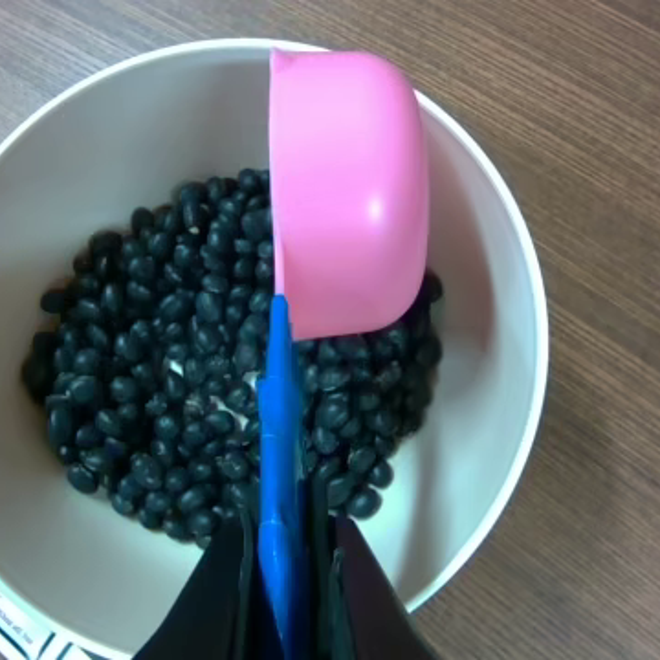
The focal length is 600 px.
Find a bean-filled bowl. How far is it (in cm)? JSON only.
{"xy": [88, 332], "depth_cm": 20.1}
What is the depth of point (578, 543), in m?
0.226
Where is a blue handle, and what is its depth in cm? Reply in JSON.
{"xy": [281, 395], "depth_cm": 9.0}
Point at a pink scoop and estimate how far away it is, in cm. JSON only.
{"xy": [349, 167], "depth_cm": 12.0}
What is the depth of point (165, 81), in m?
0.182
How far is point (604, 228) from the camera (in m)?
0.250
